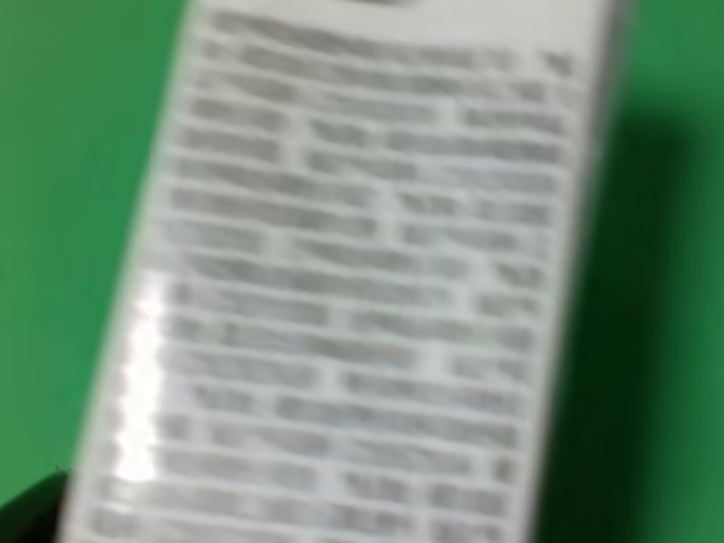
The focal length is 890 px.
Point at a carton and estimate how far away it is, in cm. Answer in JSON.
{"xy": [360, 333], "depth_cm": 8.0}
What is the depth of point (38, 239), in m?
0.143
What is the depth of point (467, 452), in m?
0.078
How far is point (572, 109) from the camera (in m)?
0.085
